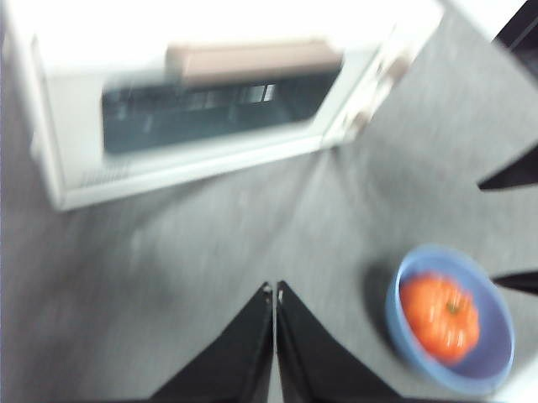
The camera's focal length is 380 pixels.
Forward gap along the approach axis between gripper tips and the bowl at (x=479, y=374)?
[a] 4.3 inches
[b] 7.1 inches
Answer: [b] 7.1 inches
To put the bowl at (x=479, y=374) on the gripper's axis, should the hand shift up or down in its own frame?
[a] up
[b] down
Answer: [b] down
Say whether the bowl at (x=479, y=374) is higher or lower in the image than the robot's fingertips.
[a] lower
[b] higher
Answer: [a] lower
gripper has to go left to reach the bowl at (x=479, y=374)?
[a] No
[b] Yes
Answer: [a] No
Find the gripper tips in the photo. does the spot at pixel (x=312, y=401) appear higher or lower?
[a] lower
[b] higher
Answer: [a] lower
